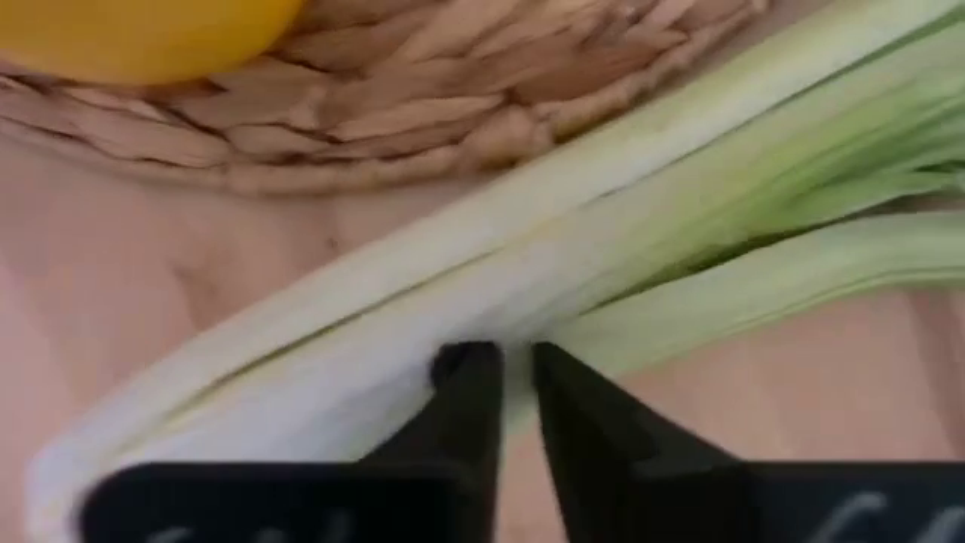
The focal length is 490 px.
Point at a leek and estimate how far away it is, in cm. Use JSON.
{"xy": [293, 386], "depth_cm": 10.8}
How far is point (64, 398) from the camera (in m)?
0.125
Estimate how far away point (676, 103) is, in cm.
10.3
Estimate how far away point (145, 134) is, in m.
0.108
